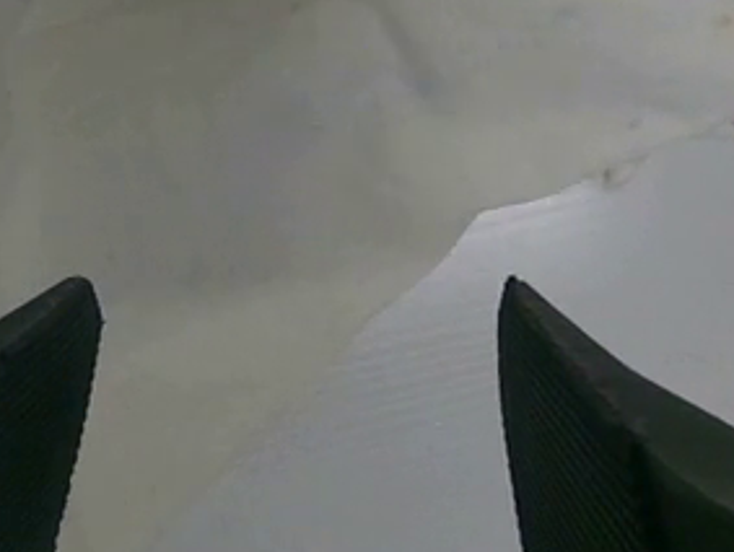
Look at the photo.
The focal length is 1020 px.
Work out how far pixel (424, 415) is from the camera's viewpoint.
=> 31.6 cm.
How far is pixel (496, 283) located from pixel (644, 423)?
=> 21.2 cm.
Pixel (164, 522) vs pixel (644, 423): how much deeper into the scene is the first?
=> 19.5 cm.
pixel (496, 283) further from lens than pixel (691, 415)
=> Yes.
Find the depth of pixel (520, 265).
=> 30.7 cm.
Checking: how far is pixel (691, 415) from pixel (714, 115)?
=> 17.5 cm.
